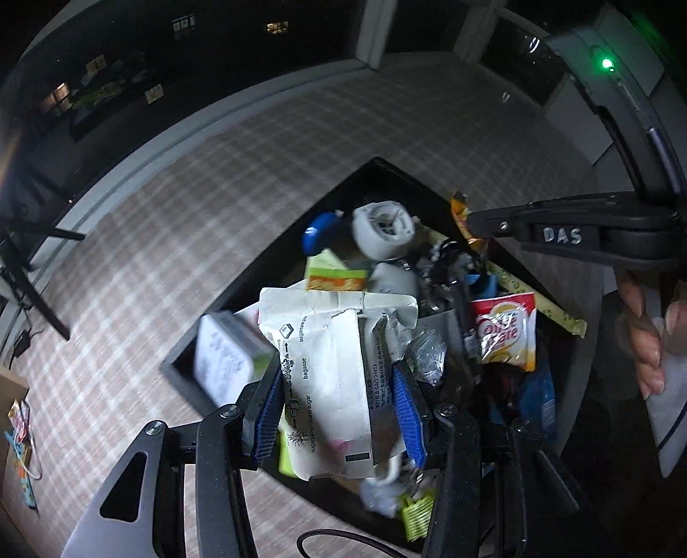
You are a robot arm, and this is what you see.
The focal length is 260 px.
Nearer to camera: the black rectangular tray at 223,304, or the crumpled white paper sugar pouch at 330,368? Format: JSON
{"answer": "crumpled white paper sugar pouch"}
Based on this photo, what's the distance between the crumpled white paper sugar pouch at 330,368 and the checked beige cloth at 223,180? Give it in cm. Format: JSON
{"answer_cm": 28.2}
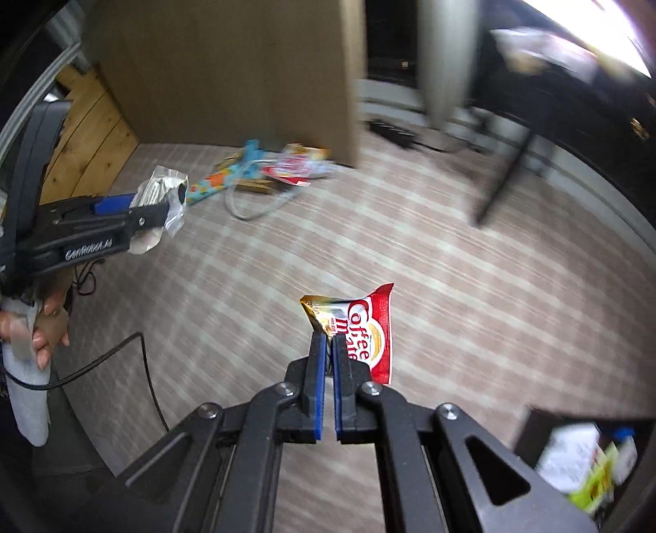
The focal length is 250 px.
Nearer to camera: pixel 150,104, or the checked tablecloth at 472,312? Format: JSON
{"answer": "checked tablecloth at 472,312"}
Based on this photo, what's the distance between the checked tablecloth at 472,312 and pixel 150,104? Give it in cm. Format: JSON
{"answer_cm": 53.8}
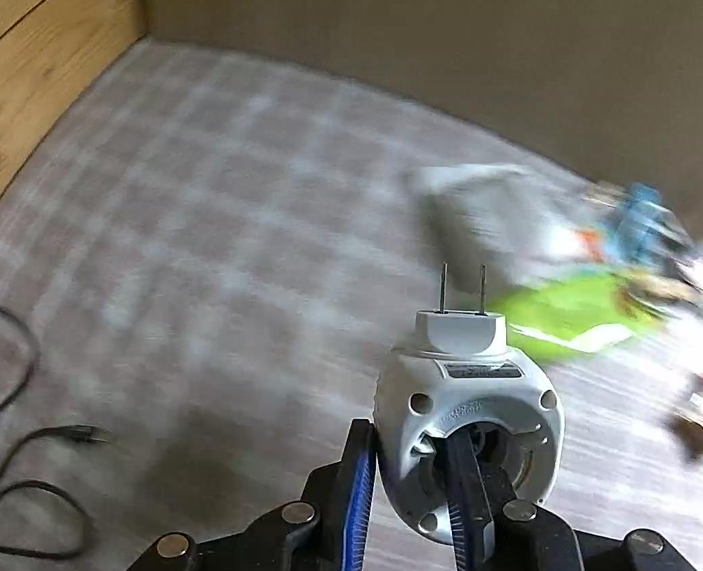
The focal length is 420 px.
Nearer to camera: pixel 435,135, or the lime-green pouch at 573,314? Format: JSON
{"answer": "lime-green pouch at 573,314"}
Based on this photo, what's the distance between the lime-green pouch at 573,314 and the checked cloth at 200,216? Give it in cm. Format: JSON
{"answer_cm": 19.0}
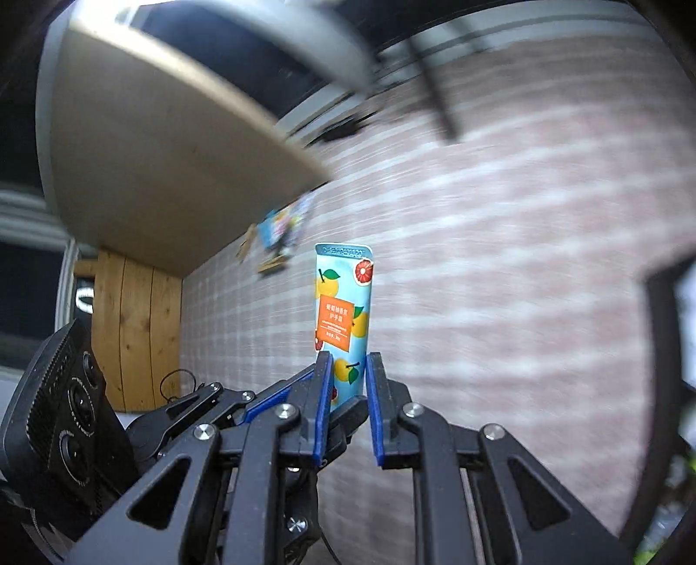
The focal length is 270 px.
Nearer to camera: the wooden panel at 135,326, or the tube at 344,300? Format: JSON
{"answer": "tube"}
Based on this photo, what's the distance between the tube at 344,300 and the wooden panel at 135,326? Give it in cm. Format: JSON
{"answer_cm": 62.8}
